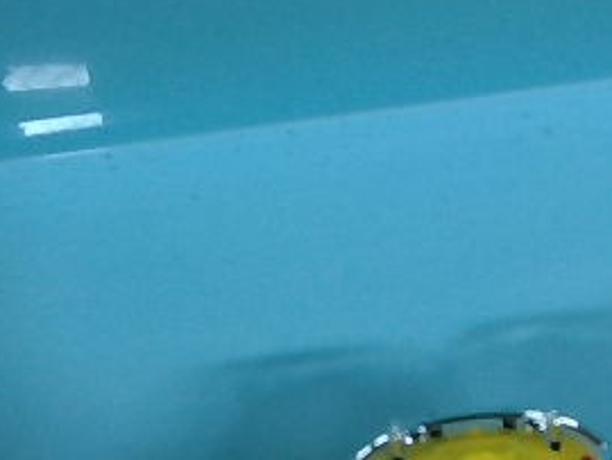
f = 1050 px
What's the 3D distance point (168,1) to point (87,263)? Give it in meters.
approx 0.081 meters
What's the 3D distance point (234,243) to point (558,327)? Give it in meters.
approx 0.067 meters
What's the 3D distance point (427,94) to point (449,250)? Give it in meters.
approx 0.032 meters
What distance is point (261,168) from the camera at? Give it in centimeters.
It's 21.4 centimeters away.
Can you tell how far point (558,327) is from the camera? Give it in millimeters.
It's roughly 204 millimeters from the lens.
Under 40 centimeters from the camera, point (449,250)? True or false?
true
